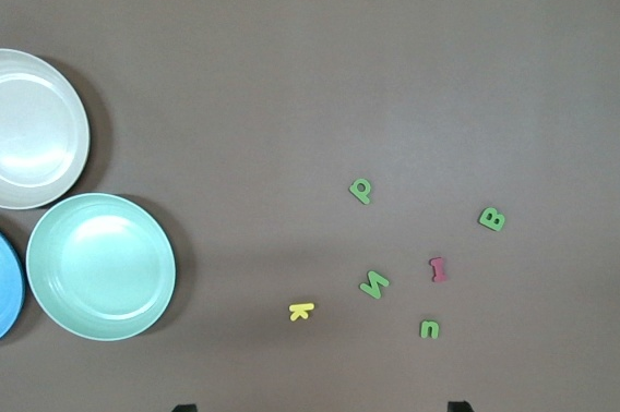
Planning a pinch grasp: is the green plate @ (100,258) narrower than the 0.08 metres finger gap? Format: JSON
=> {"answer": false}
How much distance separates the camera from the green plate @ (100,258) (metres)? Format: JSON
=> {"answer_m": 0.575}
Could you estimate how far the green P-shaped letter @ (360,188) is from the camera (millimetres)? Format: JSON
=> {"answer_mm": 563}
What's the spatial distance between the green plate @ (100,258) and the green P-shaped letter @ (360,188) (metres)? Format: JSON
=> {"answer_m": 0.368}
